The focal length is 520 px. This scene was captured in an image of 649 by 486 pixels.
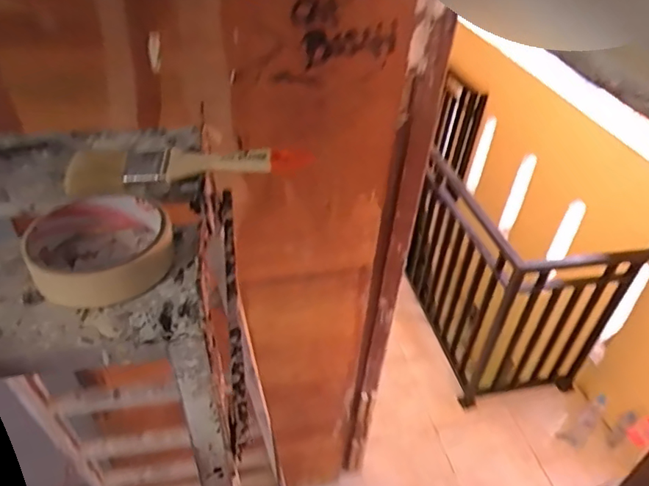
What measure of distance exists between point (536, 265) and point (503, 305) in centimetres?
28.7

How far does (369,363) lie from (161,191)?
4.341 ft

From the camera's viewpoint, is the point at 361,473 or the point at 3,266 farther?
the point at 361,473

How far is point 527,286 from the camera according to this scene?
2016mm

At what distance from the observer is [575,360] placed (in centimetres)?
241.0

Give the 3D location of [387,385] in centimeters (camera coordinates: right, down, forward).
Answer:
(28.4, 63.9, 233.9)

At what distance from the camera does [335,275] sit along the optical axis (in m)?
1.359

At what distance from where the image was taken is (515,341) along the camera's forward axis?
2300mm

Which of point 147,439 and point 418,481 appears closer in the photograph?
point 147,439

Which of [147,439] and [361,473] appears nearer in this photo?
[147,439]

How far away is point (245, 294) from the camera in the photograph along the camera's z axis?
4.433 ft

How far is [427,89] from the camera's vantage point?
1.118 meters

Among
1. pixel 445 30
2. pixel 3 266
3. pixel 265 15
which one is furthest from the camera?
pixel 445 30

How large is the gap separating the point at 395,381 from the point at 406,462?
1.156 feet

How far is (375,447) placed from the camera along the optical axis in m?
2.145

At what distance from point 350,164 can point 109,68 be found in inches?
20.37

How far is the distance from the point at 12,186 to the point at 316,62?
27.30 inches

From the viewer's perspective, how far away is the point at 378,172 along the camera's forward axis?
118.3cm

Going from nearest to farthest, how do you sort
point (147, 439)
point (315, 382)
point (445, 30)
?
point (445, 30) < point (147, 439) < point (315, 382)

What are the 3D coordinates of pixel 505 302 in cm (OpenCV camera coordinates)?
(75.8, 25.1, 218.5)

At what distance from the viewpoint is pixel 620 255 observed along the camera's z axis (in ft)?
6.782

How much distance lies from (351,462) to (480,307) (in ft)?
2.981

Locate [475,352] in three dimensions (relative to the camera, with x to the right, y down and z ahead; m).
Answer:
(0.705, 0.514, 2.436)
